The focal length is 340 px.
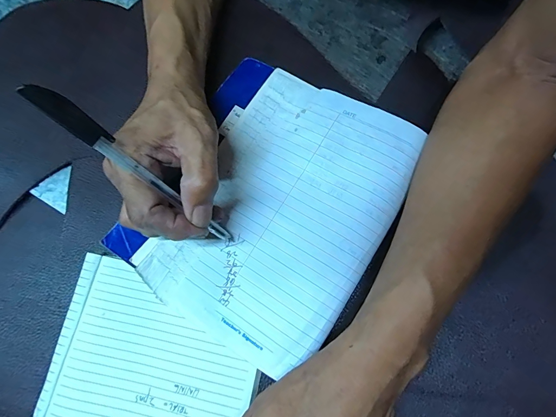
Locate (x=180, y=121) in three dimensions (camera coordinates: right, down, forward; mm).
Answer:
(-64, -57, 220)

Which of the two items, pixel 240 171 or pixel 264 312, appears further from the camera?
pixel 240 171

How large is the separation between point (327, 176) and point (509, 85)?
13.4 cm

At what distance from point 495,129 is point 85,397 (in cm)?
33.2

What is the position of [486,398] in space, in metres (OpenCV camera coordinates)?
(0.142, 0.129, 0.229)

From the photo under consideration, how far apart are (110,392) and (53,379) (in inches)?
1.66

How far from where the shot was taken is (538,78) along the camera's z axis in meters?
0.217

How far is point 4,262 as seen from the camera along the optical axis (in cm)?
28.4

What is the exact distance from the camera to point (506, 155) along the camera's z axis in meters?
0.214

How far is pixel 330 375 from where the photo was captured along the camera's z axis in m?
0.194

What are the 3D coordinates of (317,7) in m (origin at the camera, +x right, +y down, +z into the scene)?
(0.039, -0.200, 0.336)

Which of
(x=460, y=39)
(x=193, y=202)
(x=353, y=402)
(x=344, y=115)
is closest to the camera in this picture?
(x=353, y=402)

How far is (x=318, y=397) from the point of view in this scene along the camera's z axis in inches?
7.46

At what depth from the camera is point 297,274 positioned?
9.61 inches

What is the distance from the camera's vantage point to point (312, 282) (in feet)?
0.787

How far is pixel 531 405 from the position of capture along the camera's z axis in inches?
8.79

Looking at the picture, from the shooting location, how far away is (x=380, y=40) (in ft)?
1.057

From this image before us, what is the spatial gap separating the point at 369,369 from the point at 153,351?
0.153 metres

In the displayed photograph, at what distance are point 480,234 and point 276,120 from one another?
175 millimetres

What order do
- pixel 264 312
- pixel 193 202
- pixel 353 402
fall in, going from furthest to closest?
pixel 264 312 → pixel 193 202 → pixel 353 402

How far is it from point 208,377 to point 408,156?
0.217 m

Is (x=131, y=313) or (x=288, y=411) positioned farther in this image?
(x=131, y=313)

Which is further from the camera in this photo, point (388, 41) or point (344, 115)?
point (388, 41)
